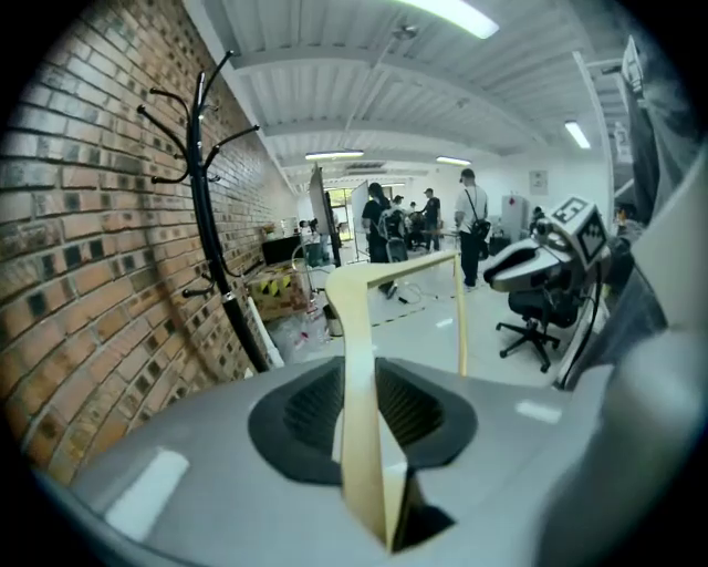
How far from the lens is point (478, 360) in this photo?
107.5cm

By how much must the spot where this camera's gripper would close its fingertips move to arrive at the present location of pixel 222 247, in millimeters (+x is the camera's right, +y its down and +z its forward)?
(-783, -240, 711)

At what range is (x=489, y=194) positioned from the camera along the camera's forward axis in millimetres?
3533

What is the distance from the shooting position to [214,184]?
72.5cm

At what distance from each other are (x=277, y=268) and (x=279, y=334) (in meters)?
0.571

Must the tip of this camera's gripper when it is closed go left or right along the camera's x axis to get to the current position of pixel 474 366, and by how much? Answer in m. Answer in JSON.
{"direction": "right", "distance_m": 0.908}

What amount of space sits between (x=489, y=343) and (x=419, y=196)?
5030mm

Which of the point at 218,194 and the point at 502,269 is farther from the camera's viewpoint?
the point at 218,194

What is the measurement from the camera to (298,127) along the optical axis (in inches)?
81.34

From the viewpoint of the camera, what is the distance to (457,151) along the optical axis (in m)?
3.342

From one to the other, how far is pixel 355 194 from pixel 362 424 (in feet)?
11.307

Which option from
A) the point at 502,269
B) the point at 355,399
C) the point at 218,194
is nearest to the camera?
the point at 355,399

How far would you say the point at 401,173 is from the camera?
15.461 feet

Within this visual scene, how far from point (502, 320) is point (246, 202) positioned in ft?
9.113

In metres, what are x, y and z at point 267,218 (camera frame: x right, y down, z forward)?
(-1.084, -0.748, 1.854)

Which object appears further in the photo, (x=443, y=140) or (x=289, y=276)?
(x=443, y=140)

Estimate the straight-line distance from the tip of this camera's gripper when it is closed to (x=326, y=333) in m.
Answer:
1.532

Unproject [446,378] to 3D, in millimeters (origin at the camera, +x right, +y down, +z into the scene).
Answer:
(48, 52, 74)

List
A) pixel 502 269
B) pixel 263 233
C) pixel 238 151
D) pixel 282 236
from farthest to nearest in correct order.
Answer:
pixel 282 236 > pixel 263 233 > pixel 238 151 > pixel 502 269

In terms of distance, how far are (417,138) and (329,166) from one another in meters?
2.483

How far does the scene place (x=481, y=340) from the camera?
126.1 centimetres

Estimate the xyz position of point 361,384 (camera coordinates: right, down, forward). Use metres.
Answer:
(0.004, 0.076, 0.109)

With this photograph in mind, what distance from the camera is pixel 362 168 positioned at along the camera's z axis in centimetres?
445.6

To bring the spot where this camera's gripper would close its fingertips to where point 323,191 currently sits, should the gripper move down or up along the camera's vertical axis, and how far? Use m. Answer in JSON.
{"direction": "up", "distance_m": 0.869}

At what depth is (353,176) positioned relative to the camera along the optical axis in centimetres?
458.0

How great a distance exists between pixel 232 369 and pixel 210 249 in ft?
2.119

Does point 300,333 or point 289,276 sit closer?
point 289,276
